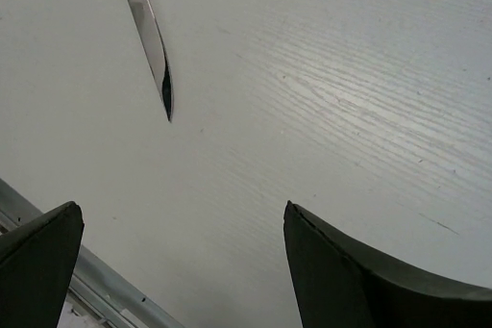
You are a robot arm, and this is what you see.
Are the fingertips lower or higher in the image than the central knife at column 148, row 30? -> Lower.
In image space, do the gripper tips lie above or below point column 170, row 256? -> Above.
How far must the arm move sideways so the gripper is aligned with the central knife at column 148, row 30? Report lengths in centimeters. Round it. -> Left by 4 centimeters.
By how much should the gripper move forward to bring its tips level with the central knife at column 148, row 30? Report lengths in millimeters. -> 205 millimeters.
